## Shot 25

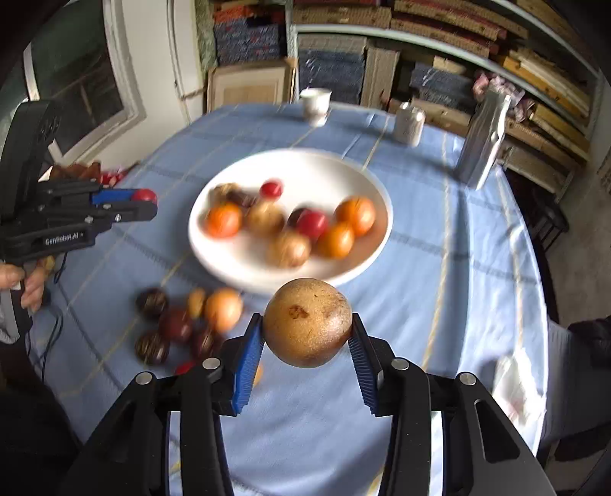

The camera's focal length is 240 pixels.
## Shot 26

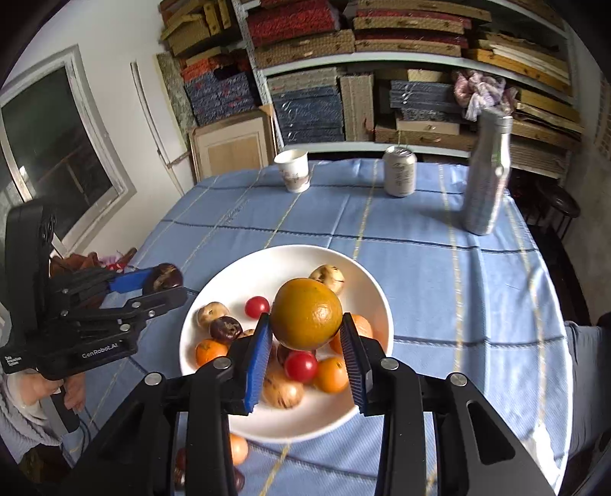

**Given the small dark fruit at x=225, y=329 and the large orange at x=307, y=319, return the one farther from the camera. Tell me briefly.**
The small dark fruit.

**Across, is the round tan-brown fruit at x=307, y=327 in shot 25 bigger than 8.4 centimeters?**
nope

